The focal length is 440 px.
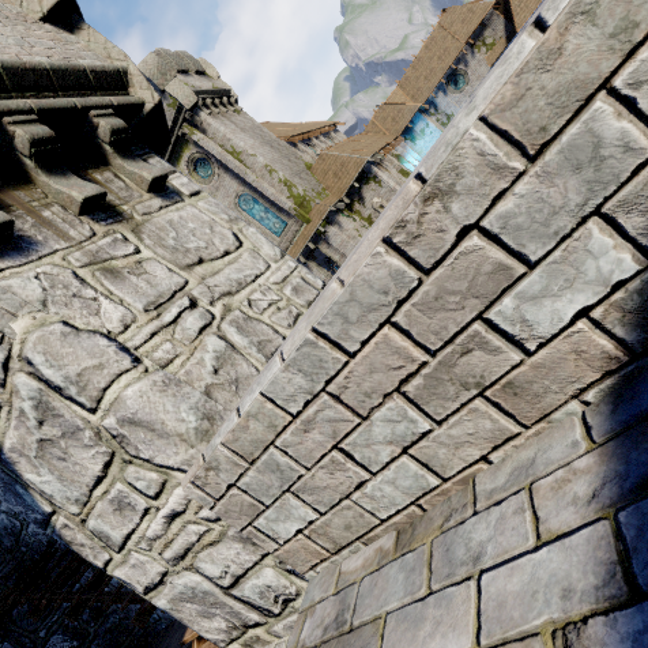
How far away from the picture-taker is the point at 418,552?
1912mm

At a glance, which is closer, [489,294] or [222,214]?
[489,294]

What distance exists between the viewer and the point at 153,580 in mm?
3648

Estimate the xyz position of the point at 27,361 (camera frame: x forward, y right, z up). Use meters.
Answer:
(2.72, -1.91, -0.25)

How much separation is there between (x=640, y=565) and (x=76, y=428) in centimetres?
311

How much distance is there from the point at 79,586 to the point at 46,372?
7758mm

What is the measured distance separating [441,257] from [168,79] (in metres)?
31.4

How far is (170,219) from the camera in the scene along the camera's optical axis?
458 centimetres

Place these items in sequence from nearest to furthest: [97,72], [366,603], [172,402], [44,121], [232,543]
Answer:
1. [366,603]
2. [172,402]
3. [232,543]
4. [44,121]
5. [97,72]

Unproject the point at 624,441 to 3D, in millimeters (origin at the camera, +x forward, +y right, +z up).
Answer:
(1418, 967, -385)

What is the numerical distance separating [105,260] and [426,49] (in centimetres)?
4750

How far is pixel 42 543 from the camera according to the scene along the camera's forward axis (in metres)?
7.59

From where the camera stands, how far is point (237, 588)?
3.31 metres

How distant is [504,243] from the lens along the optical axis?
147 cm

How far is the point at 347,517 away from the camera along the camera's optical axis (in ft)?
7.53

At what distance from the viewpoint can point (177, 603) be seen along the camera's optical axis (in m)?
3.73

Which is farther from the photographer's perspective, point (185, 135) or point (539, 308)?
point (185, 135)

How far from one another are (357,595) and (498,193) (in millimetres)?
1902

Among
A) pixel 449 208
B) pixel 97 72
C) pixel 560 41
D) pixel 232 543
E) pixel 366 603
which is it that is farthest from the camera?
pixel 97 72

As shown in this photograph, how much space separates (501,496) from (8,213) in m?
3.91

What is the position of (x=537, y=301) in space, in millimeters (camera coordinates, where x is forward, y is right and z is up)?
(1529, 727, 72)

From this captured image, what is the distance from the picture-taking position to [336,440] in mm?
2063

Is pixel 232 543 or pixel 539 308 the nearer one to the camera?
pixel 539 308
